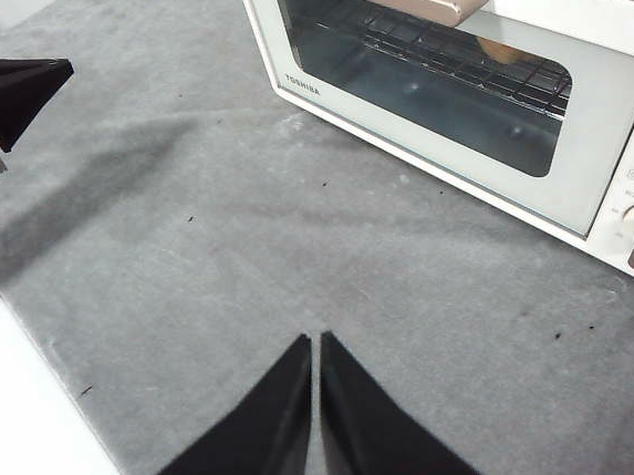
Input: Work out how far pixel column 375, row 69 is from pixel column 612, row 145. Use cm. Round it. Answer in JSON.
Output: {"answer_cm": 27}
Input: distance from camera to pixel column 375, row 69? Use cm. Round it. Answer in JSON.
Output: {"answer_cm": 48}
Input: Need the farther of pixel column 612, row 145 and pixel column 138, row 27 from the camera. Answer in JSON.
Output: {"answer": "pixel column 138, row 27"}
